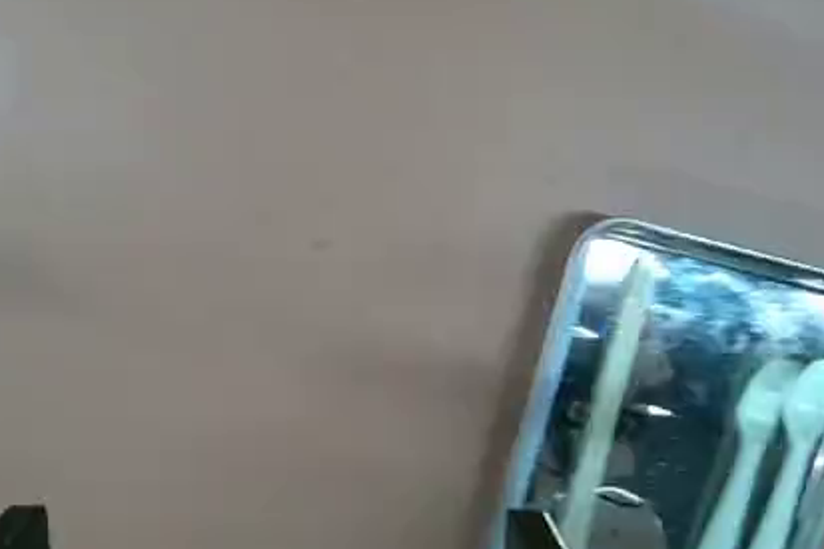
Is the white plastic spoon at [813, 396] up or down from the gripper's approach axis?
Down.
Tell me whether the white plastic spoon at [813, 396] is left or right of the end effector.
Right.
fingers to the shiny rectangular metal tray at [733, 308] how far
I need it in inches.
Approx. 16.0 inches.
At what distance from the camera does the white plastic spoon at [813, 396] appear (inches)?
Approx. 18.6 inches.
